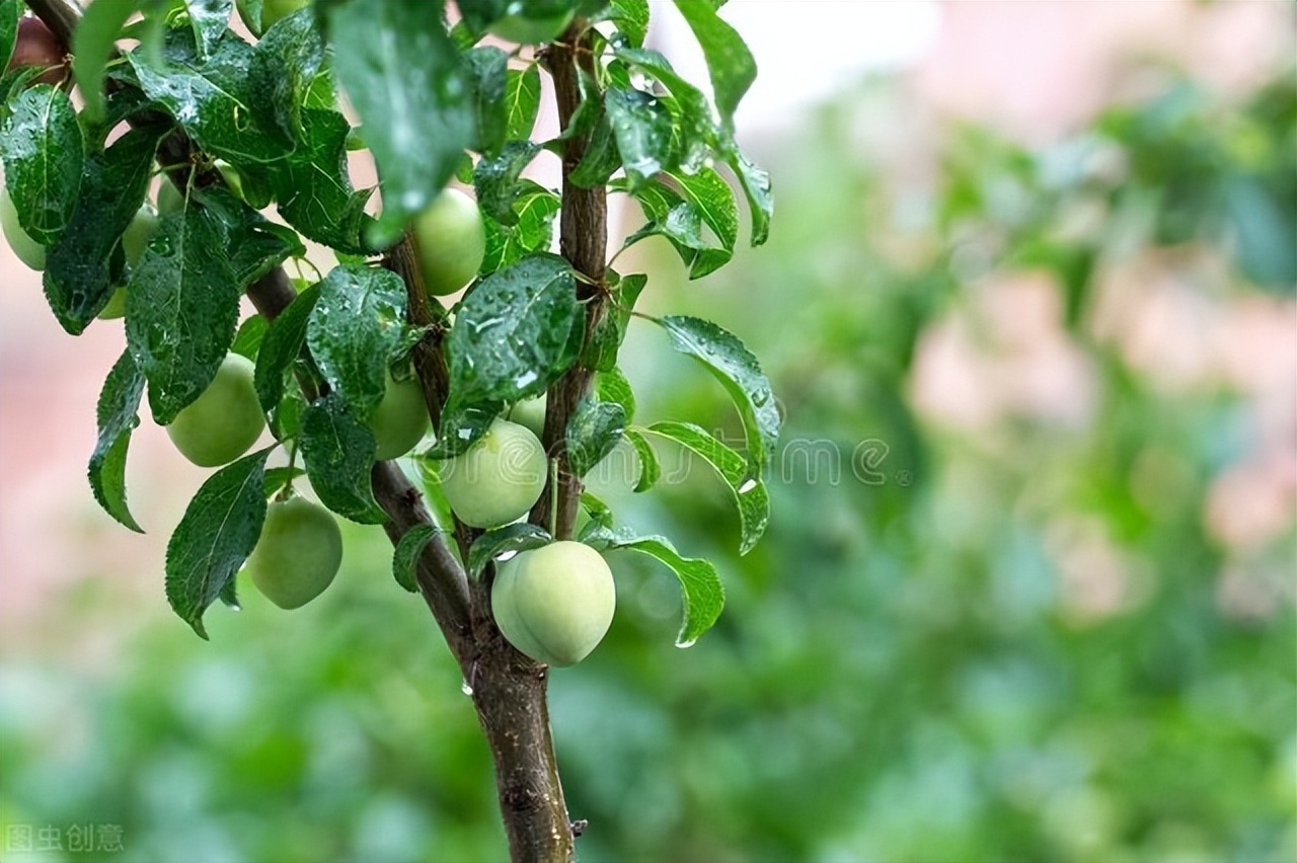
Question: What is the real-world size of the green leaf seen at (180, 310) at its longest? Tell me briefly.
Answer: Roughly 6.0 centimeters at its longest.

Question: Can I get the width of the green leaf seen at (180, 310)? Answer in a sentence.
Answer: That'd be about 3.1 centimeters.

Question: Looking at the unripe green plum seen at (554, 602), how wide is it? Tell me briefly.
Answer: Around 3.4 centimeters, I'd say.

Question: i need the depth for the unripe green plum seen at (554, 602)
Answer in a sentence.
Answer: Its depth is about 59.1 centimeters.

Question: How far away from the viewer does the green leaf seen at (180, 310) sit? Tell me briefly.
Answer: Approximately 58.2 centimeters.

